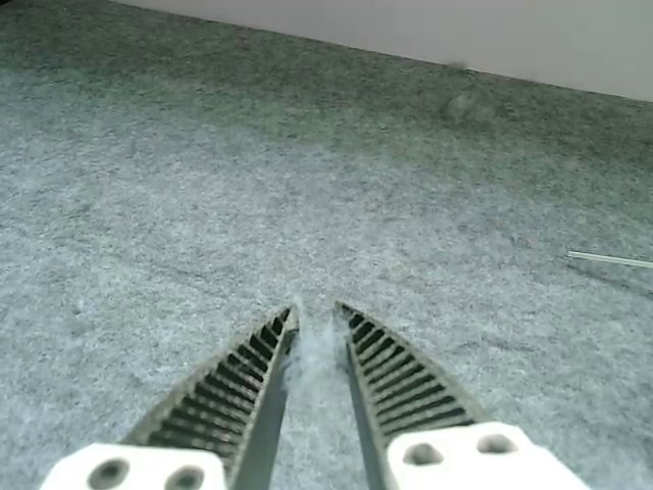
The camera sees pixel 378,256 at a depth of 26cm.
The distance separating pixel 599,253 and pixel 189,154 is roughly 27cm.
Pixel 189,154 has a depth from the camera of 32cm.
